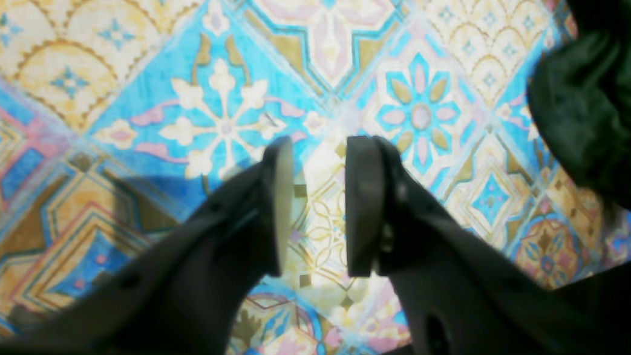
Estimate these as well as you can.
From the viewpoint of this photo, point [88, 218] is 0.15 m away.
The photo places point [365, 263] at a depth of 0.10 m.
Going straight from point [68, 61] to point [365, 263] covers 0.15 m.
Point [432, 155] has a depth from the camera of 0.22 m.
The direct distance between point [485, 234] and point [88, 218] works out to 0.25 m.
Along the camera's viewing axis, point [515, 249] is 0.26 m out.
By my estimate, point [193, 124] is 0.16 m from the camera.
